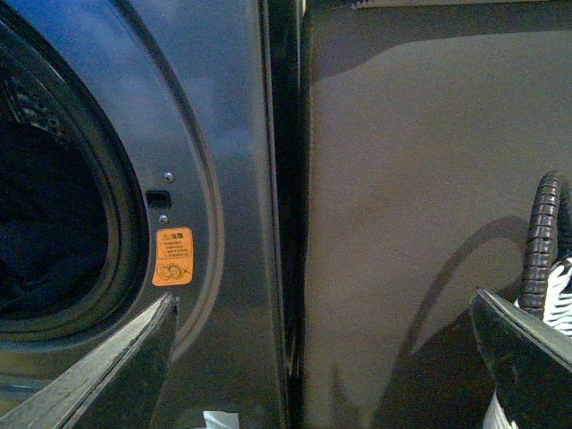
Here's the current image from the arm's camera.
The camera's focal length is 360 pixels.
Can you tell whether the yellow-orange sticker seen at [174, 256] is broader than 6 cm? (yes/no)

no

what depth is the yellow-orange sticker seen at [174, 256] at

0.304 m

